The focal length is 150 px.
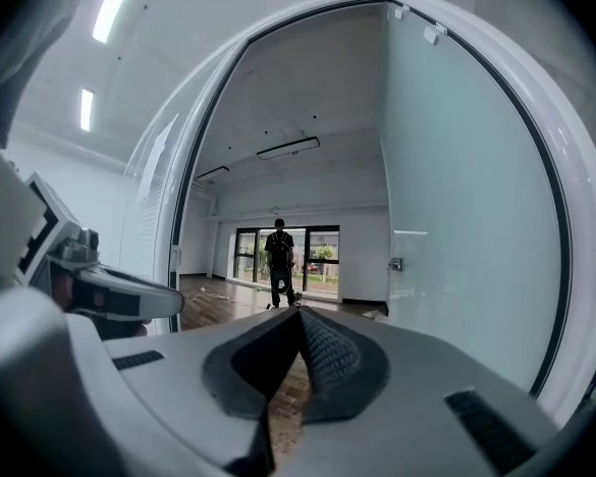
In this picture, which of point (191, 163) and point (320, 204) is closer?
point (191, 163)

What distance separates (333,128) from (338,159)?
0.94 meters

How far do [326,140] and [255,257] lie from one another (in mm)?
3796

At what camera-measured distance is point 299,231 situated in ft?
13.86

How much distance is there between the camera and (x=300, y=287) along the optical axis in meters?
4.10

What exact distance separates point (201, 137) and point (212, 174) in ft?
11.99

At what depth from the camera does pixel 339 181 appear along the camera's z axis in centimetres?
346.4

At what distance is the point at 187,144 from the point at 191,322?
2373 mm

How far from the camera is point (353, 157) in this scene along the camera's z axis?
10.437 feet

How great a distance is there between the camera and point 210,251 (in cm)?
514.6

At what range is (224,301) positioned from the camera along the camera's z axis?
291.6 cm

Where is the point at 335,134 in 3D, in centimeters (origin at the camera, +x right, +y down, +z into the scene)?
(73.8, -202.7, 258.2)

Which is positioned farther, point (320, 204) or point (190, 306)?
point (320, 204)

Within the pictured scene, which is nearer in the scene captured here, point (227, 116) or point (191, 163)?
point (191, 163)

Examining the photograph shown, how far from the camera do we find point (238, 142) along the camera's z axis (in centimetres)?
299.1

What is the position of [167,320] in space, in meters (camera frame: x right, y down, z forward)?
(-0.411, 0.264, 0.367)

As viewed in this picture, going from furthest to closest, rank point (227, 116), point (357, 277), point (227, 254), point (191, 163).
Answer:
1. point (227, 254)
2. point (357, 277)
3. point (227, 116)
4. point (191, 163)

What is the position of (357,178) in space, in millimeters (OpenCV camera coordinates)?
(1375, -1377, 3287)

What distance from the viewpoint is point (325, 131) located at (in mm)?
2564

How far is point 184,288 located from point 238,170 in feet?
11.65

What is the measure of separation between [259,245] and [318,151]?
3.18 m

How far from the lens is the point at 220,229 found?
5.24 metres

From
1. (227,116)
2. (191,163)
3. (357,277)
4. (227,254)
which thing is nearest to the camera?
(191,163)
